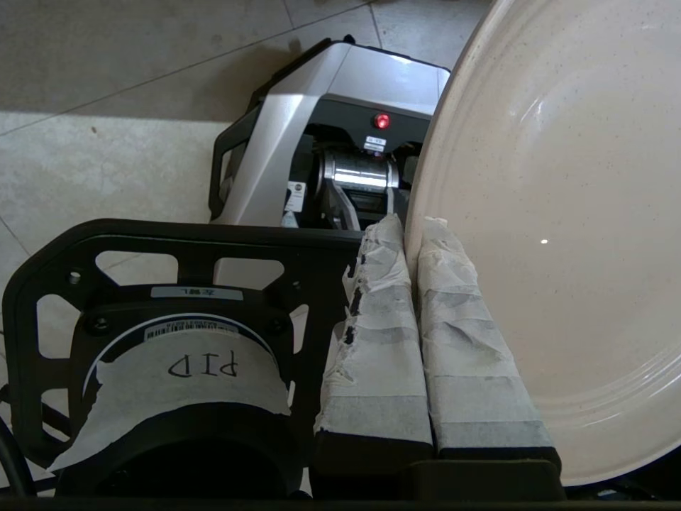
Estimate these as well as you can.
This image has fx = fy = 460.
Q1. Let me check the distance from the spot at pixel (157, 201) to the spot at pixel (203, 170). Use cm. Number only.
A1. 12.5

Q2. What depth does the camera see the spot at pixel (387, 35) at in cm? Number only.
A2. 107.4

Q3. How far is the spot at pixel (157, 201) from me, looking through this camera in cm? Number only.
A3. 108.3

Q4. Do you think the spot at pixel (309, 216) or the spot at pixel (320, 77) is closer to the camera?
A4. spot at pixel (320, 77)

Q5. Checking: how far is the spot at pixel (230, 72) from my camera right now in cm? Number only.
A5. 102.1

